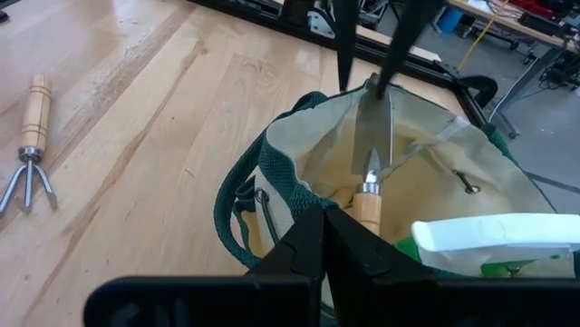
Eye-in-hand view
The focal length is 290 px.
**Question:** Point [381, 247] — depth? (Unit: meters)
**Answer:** The depth is 0.071 m.

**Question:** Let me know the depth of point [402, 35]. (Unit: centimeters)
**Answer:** Point [402, 35] sits about 15.2 cm away.

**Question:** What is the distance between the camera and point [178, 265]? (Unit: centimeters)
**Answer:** That's 22.3 cm.

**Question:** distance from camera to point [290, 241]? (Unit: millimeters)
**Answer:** 74 mm or so.

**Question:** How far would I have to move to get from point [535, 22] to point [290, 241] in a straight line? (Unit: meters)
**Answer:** Estimated: 2.694 m.

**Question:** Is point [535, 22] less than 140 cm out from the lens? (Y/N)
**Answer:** N

